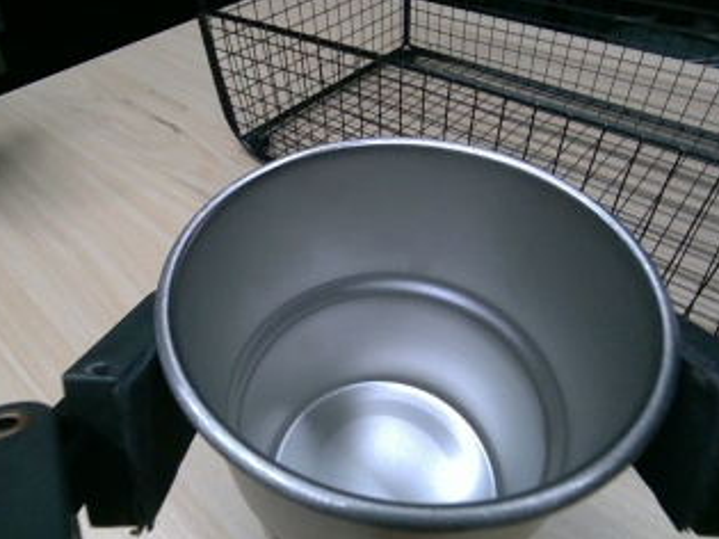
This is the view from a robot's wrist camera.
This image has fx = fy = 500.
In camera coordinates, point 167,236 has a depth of 30 centimeters.
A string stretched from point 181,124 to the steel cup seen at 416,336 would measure 35 centimeters.
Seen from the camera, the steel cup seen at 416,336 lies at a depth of 12 centimeters.
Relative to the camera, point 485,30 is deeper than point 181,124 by 9 centimeters.
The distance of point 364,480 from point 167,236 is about 24 centimeters.
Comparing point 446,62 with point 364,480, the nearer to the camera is point 364,480.
